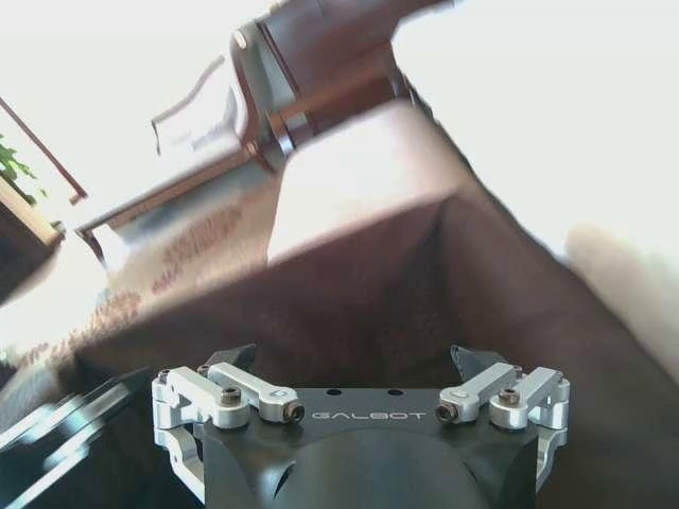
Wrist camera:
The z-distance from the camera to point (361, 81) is 1.4 m.
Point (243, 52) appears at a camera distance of 2.4 m.
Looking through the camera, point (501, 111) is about 0.5 m away.
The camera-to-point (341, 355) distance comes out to 0.4 m.
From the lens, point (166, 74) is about 3.0 m away.
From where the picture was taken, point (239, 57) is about 2.4 m away.
